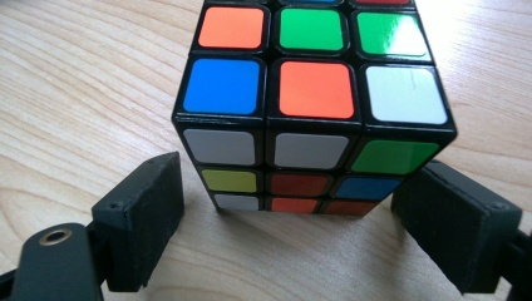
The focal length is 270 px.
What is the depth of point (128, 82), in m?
0.13
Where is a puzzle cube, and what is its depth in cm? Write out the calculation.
Pixel: (310, 107)
Edges: (175, 107), (448, 107)
Apparent span = 448 − 175 = 273 px
Physical span ≈ 5.0 cm
Depth = focal length × physical span ÷ apparent span = 270 × 5.0 ÷ 273 = 4.9 cm
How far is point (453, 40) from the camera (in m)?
0.15
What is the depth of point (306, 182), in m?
0.07
